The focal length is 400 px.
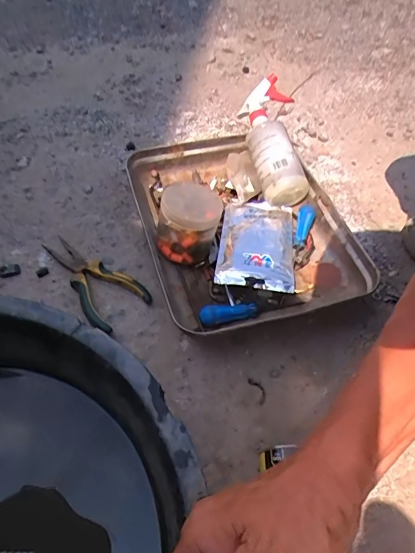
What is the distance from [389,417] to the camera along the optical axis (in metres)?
0.266

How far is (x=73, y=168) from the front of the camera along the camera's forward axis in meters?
0.734

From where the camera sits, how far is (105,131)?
80.1 centimetres

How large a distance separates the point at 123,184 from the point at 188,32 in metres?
0.638

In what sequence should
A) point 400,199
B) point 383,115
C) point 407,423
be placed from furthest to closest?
point 383,115, point 400,199, point 407,423

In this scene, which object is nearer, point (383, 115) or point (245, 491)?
point (245, 491)

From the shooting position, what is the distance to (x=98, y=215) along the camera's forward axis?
65.7cm

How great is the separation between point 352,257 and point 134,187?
342mm

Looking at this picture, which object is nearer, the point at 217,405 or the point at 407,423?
the point at 407,423

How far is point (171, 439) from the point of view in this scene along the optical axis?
323mm

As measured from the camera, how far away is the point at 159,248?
0.581 meters

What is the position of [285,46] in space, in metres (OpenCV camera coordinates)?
(0.202, -0.592, 1.037)

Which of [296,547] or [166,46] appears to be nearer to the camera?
[296,547]

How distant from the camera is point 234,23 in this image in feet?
3.693

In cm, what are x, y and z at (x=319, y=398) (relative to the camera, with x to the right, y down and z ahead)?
(13.6, 14.8, 49.0)

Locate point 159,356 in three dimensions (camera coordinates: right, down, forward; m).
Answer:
(-0.060, 0.101, 0.508)

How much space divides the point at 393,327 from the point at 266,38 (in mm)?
1018

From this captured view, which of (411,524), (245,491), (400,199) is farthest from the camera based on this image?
(400,199)

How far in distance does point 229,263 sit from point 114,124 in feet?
1.475

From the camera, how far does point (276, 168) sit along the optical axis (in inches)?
24.18

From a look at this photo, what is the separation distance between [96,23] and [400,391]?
4.013ft

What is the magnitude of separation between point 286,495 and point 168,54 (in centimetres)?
104.4

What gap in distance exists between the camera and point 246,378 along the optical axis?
19.74 inches
